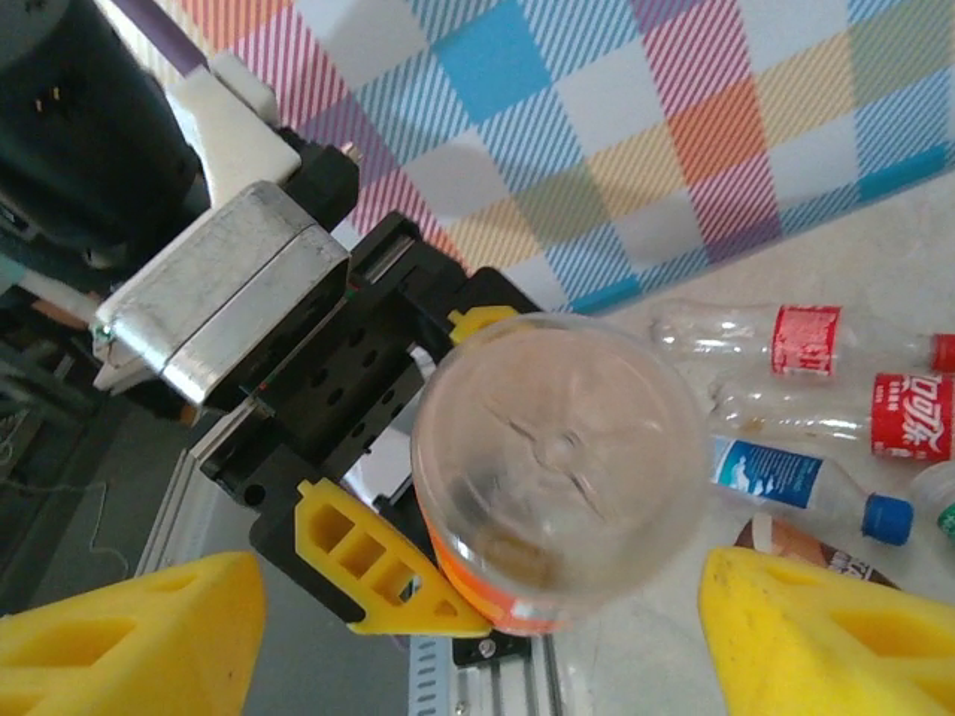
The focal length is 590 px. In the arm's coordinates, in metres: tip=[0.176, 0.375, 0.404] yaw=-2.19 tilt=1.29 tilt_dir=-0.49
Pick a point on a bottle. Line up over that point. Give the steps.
Bottle: at (808, 488)
Where the gripper would land: (496, 597)
Offset right in the picture ≈ 0.097 m
Offset up in the picture ≈ 0.186 m
Picture right, in the arm's axes = (cos(yaw), sin(yaw)) = (cos(-2.19), sin(-2.19)) = (-0.580, -0.814)
Picture up, in the arm's axes = (-sin(yaw), cos(yaw)) = (0.814, -0.580)
Move = offset right × picture right + offset up × picture up = 0.097 × (-0.580, -0.814) + 0.186 × (0.814, -0.580) = (0.095, -0.187) m
Target = tip + move = (0.176, 0.375) + (0.095, -0.187) = (0.271, 0.188) m
Distance to move = √(0.095² + (-0.187)²) = 0.210 m
Lined up before the move (within 0.02 m)? 0.210 ≥ 0.02, so no
